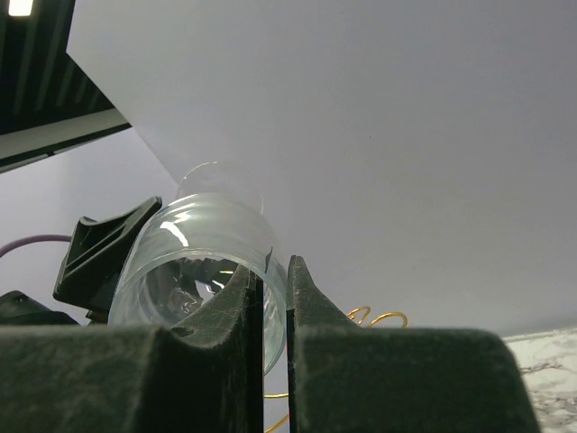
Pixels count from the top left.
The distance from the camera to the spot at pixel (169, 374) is 4.0 centimeters.
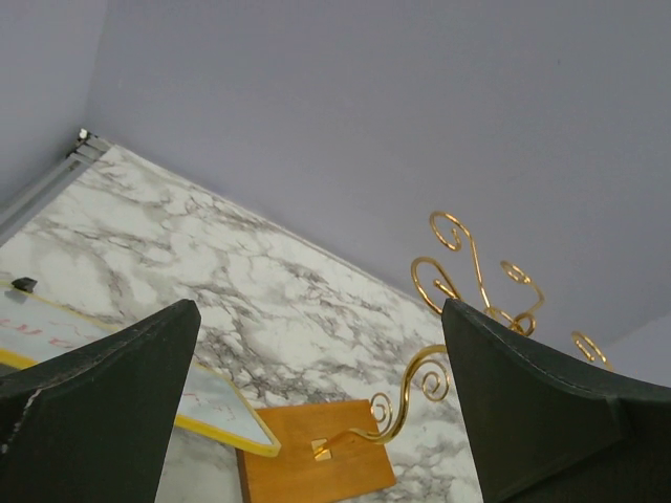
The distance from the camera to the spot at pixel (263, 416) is 50.5 centimeters.
